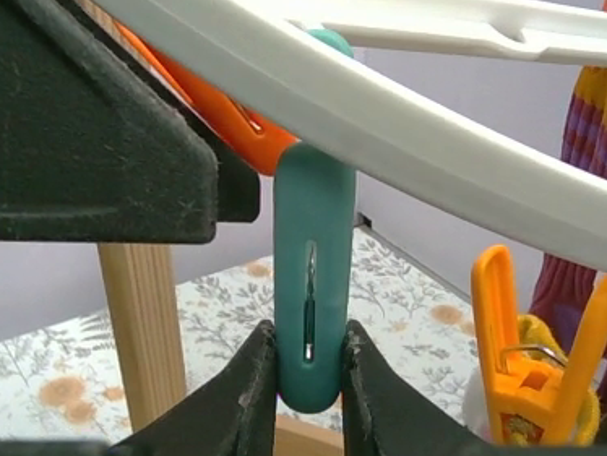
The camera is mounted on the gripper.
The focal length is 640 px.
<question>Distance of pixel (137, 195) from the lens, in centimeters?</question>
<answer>8.3 centimeters</answer>
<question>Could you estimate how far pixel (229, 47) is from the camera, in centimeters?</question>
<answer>10.2 centimeters</answer>
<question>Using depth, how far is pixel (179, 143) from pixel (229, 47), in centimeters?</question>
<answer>2.6 centimeters</answer>
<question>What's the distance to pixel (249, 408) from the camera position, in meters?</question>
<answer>0.093 meters</answer>
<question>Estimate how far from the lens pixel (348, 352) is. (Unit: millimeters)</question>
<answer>124 millimeters</answer>
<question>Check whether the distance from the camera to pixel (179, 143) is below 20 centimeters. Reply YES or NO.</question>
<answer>YES</answer>
